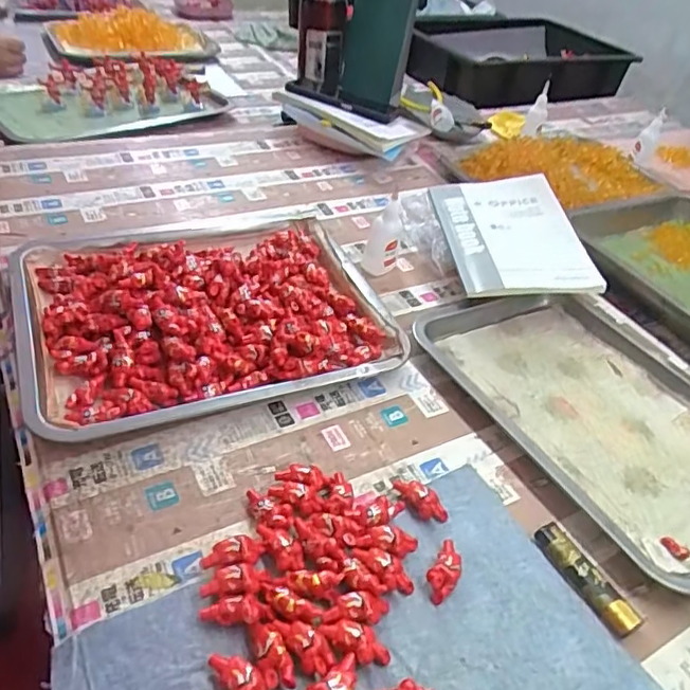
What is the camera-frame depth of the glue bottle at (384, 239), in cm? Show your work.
Edges: (396, 192), (374, 276)
True size across the line of sight ≈ 9.2 cm
Apparent size = √((396 - 374)² + (276 - 192)²) = 87 px
Focal length ≈ 600 px
Depth = focal length · true size / apparent size = 600 · 9.2 / 87 = 63.4 cm
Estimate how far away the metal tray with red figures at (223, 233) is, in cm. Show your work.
Edges: (17, 373), (405, 331)
True size across the line of sight ≈ 36.1 cm
Apparent size = √((405 - 17)² + (373 - 331)²) = 390 px
Depth = focal length · true size / apparent size = 600 · 36.1 / 390 = 55.5 cm
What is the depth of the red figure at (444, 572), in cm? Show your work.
Edges: (457, 550), (430, 599)
True size across the line of sight ≈ 3.6 cm
Apparent size = √((457 - 430)² + (599 - 550)²) = 56 px
Depth = focal length · true size / apparent size = 600 · 3.6 / 56 = 38.6 cm
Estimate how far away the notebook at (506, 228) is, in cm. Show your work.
Edges: (428, 189), (604, 291)
True size across the line of sight ≈ 21.9 cm
Apparent size = √((604 - 428)² + (291 - 189)²) = 203 px
Depth = focal length · true size / apparent size = 600 · 21.9 / 203 = 64.7 cm
